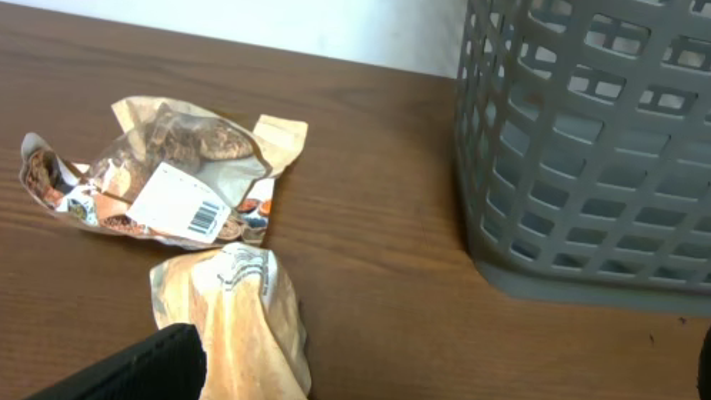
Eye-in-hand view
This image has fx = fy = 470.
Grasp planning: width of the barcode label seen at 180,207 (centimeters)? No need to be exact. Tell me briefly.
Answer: Just about 5 cm.
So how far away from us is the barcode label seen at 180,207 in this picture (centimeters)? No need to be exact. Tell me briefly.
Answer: Maybe 27 cm.
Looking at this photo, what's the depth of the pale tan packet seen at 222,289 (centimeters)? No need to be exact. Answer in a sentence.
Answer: It's 22 cm away.
